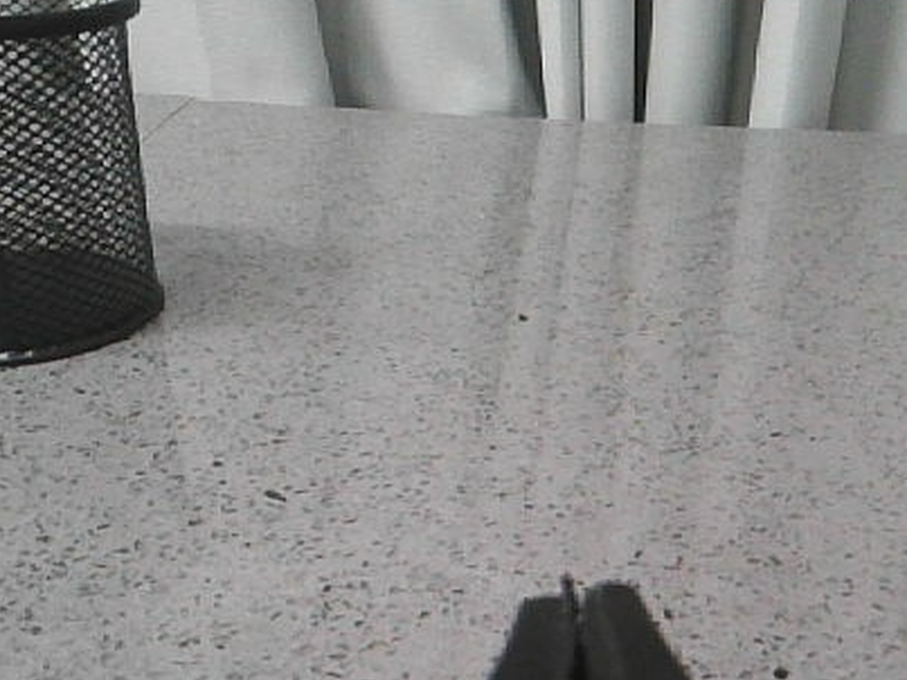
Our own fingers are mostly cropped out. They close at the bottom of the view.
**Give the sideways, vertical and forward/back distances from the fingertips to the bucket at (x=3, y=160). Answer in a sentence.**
Move 5.9 inches to the left, 0.8 inches up and 7.8 inches forward.

